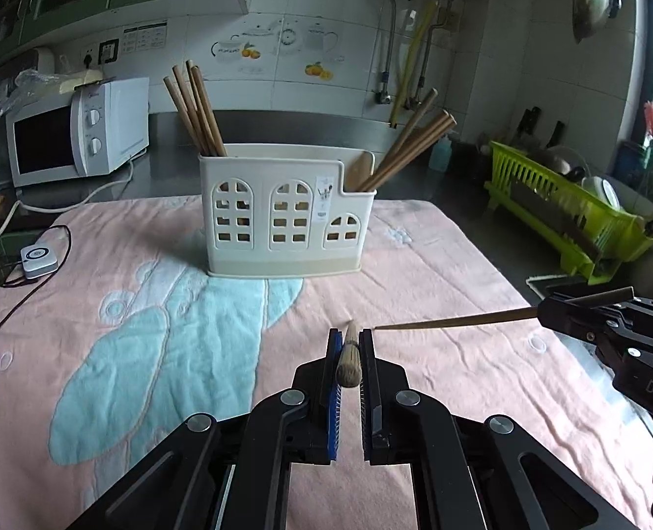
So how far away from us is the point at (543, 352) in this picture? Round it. Close to 29 cm.
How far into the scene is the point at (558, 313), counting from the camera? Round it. Roughly 13 cm.
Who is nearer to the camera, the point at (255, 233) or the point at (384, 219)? The closer one is the point at (255, 233).
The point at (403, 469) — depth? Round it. Estimated at 18 cm.
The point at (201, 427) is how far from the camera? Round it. It's roughly 7 cm from the lens.
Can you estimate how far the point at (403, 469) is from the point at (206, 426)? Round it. They're about 18 cm apart.
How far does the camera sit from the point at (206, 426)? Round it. Maybe 7 cm.
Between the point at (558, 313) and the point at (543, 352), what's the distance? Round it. Straight line: 22 cm.
